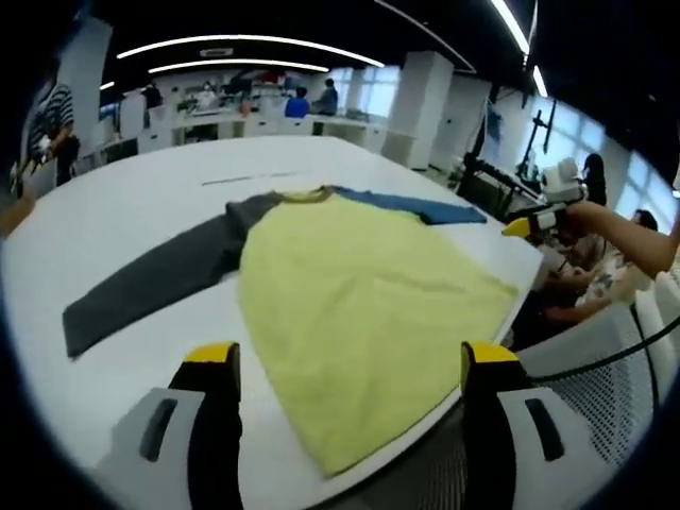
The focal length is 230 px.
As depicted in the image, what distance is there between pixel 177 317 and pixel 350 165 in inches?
26.34

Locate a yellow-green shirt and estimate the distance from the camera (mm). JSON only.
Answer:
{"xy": [356, 291], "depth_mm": 257}

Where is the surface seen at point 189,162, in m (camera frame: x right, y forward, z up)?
(-0.525, 0.565, 0.294)

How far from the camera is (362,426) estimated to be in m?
0.135

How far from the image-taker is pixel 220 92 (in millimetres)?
3612

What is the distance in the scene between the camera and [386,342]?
20.6 cm

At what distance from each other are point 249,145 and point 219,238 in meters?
0.686

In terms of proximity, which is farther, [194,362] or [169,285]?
[169,285]

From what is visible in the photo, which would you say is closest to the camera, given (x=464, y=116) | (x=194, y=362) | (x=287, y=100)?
(x=194, y=362)

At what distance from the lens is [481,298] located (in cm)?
28.1

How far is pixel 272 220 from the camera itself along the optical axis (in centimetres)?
34.4

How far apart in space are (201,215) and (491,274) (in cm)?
51.7

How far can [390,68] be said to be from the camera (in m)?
3.597

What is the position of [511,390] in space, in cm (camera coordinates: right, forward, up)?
(6.3, 5.7, -5.3)

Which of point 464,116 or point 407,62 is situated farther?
point 464,116

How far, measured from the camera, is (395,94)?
142.59 inches

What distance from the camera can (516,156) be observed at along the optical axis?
292.3 cm

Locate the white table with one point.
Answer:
[129,203]

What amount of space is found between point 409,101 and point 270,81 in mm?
3415
